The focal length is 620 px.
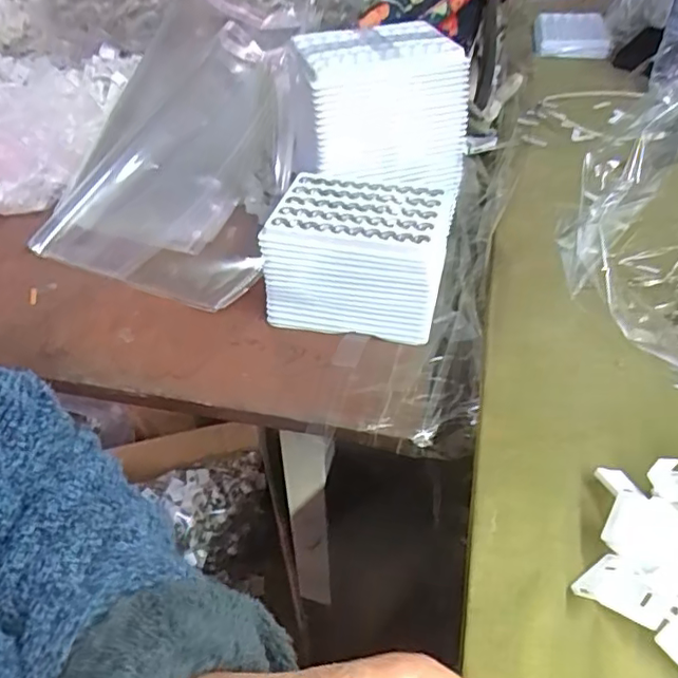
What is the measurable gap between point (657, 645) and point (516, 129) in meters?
0.521

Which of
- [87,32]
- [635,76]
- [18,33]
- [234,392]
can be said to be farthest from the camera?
[18,33]

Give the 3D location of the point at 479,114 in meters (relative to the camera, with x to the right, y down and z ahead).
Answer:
(0.145, -0.231, 0.637)

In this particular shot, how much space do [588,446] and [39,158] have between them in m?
0.562

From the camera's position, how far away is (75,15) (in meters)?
0.829

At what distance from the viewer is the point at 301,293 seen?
468mm

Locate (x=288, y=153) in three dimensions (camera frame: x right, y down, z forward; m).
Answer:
(-0.047, -0.175, 0.583)

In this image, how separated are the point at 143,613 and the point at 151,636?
0.046ft

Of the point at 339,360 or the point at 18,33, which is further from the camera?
the point at 18,33

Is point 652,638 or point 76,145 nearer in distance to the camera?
point 652,638

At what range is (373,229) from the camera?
429mm

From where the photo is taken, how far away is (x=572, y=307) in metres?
0.419

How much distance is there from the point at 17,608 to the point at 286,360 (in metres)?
0.253

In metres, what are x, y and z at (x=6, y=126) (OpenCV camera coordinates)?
(-0.319, -0.204, 0.595)

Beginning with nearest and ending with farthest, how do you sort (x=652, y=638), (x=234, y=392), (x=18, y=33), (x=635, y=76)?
(x=652, y=638) < (x=234, y=392) < (x=635, y=76) < (x=18, y=33)

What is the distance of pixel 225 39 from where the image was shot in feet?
2.349

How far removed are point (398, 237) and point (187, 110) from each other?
0.484m

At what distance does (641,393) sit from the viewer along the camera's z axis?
358 mm

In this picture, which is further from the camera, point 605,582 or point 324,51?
point 324,51

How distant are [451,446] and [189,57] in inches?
24.08

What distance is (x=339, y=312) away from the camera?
471mm

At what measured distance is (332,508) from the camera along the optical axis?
58.9cm

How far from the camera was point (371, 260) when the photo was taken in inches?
16.85
